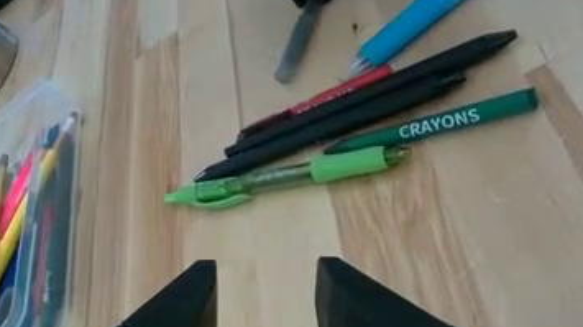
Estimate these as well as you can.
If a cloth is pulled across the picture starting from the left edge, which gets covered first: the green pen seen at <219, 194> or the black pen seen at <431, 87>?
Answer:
the green pen
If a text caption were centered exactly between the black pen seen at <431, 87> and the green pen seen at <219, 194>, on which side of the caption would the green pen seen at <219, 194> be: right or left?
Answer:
left
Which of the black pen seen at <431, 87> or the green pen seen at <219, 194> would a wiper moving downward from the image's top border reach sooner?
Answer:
the black pen
